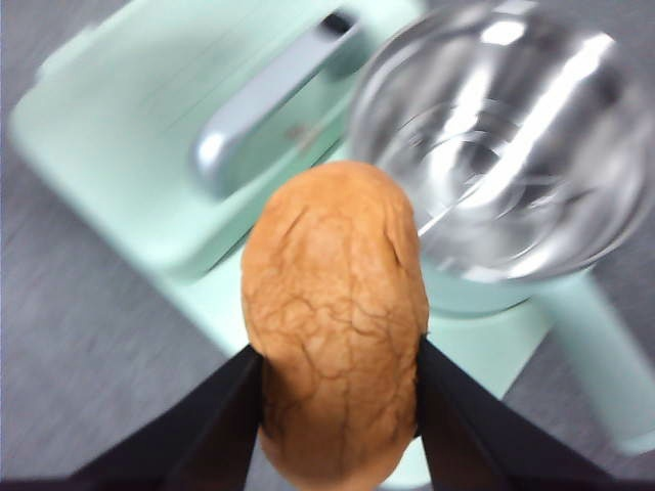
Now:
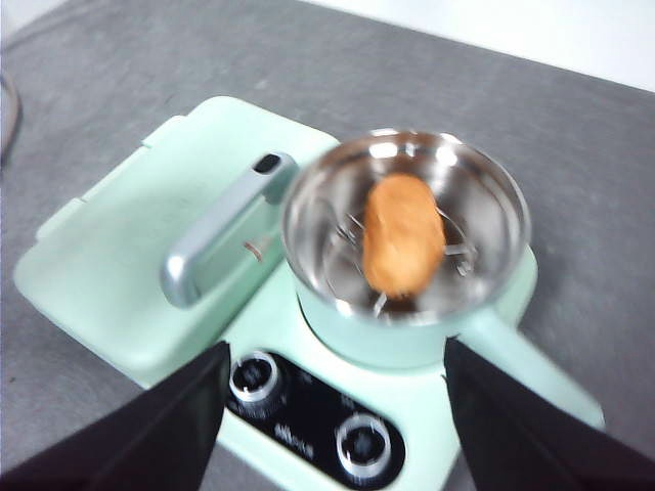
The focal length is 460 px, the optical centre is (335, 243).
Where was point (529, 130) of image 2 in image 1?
[643, 35]
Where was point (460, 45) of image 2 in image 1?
out of view
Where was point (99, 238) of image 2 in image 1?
[114, 91]
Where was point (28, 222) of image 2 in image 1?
[28, 48]
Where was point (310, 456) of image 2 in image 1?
hidden
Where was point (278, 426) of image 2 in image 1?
hidden
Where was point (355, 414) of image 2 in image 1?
hidden
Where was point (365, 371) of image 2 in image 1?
hidden
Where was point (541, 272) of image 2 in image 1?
hidden
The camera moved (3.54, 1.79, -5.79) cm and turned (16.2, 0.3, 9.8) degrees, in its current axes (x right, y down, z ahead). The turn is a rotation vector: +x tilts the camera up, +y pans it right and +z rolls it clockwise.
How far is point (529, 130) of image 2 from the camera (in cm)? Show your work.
In image 1: (643, 35)
Lens distortion: small
Without the rotation = (643, 35) rotated by (-16.2, -0.3, -9.8) degrees = (586, 134)
Disparity in x = 586 − 529 = 57 px
Pixels from centre = 586 − 335 = 251 px
Depth = (focal length × move right − pixels from centre × move ahead) / disparity = (460 × 3.54 − 251 × (-5.79)) / 57 = (1628.4 − (-1453.29)) / 57 = 3081.69 / 57 = 54.1 cm
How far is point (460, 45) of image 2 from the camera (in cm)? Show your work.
In image 1: out of view, so can't triangulate
Estimated depth ≈ 63.7 cm
